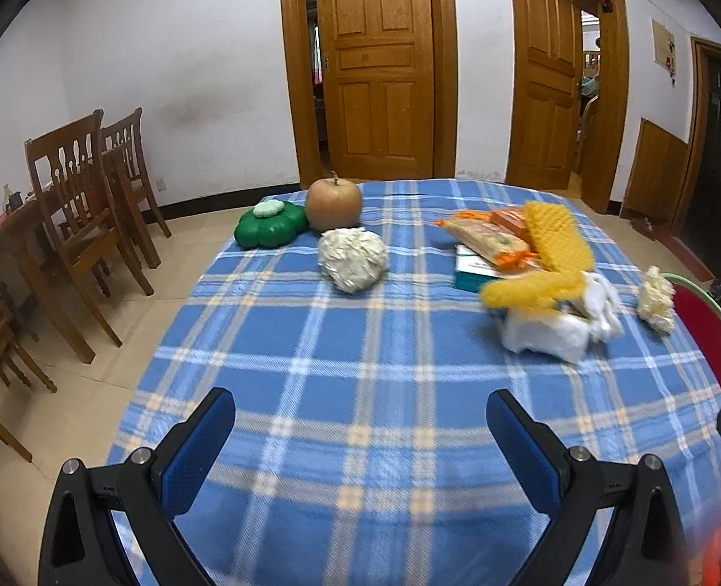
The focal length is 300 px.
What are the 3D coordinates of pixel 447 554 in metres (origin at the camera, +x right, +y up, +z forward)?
(0.042, -0.125, 0.099)

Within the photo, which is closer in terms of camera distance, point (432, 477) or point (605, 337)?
point (432, 477)

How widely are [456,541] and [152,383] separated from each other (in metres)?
0.231

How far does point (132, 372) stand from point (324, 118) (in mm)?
2132

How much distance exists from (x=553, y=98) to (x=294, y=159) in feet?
6.449

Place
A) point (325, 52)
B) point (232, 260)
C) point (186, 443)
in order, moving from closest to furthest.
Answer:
point (186, 443) → point (232, 260) → point (325, 52)

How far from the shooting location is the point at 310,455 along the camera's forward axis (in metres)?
0.149

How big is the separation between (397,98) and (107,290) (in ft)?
7.058

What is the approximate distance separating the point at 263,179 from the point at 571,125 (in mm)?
2449

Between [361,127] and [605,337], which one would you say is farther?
[361,127]

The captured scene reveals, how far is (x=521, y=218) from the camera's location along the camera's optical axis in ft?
0.879

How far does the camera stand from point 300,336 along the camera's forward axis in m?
0.223

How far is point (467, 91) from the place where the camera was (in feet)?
4.544

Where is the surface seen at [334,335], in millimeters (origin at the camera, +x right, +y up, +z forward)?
(-19, -31, 222)

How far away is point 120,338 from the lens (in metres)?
1.022

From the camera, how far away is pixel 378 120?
1835 millimetres

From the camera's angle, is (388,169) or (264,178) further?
(388,169)

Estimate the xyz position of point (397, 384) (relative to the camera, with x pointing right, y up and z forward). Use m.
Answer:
(0.024, -0.058, 0.185)

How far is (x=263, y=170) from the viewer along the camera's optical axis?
5.880ft

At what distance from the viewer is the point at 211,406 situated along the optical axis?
0.089 m

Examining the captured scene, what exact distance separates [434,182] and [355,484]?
0.438 metres

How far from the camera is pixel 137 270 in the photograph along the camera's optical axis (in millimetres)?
1168

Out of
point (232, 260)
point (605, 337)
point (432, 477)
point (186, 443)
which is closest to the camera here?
point (186, 443)
